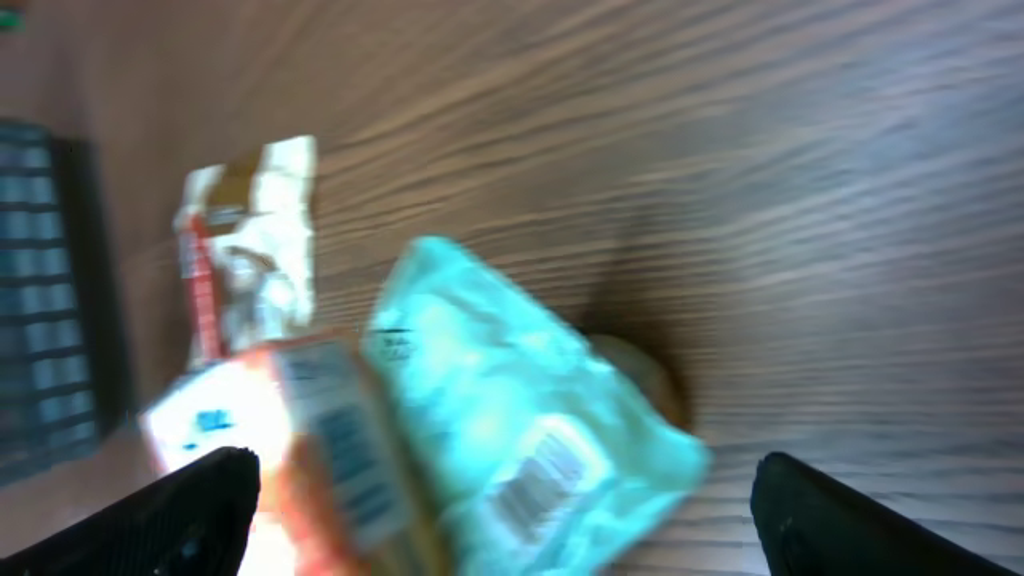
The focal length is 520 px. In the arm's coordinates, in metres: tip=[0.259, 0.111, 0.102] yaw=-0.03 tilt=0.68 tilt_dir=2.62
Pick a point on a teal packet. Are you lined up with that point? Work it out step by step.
Teal packet: pixel (560, 466)
Where the gripper would land if it went straight down: (540, 453)
Gap right in the image ~ 0.004 m
Gap up in the image ~ -0.002 m
Image right, in the arm's axes = (cos(yaw), sin(yaw)) = (cos(-0.03), sin(-0.03)) = (1.000, -0.030)
Image up, in the arm's axes = (-sin(yaw), cos(yaw)) = (0.030, 1.000)
Move = gap right * image right + gap up * image up = 0.004 * (1.000, -0.030) + (-0.002) * (0.030, 1.000) = (0.004, -0.002) m
Goal = tip + move = (0.259, 0.111) + (0.004, -0.002) = (0.263, 0.109) m
Length of the move = sqrt(0.004**2 + (-0.002)**2) = 0.004 m
Lined up (within 0.02 m)? 0.004 < 0.02, so yes
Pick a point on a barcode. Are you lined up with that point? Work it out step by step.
Barcode: pixel (535, 495)
Where the gripper would land if it went straight down: (540, 453)
Gap right in the image ~ -0.001 m
Gap up in the image ~ -0.009 m
Image right, in the arm's axes = (cos(yaw), sin(yaw)) = (cos(-0.03), sin(-0.03)) = (1.000, -0.030)
Image up, in the arm's axes = (-sin(yaw), cos(yaw)) = (0.030, 1.000)
Move = gap right * image right + gap up * image up = -0.001 * (1.000, -0.030) + (-0.009) * (0.030, 1.000) = (-0.001, -0.009) m
Goal = tip + move = (0.259, 0.111) + (-0.001, -0.009) = (0.258, 0.102) m
Length of the move = sqrt((-0.001)**2 + (-0.009)**2) = 0.009 m
Lined up (within 0.02 m)? 0.009 < 0.02, so yes
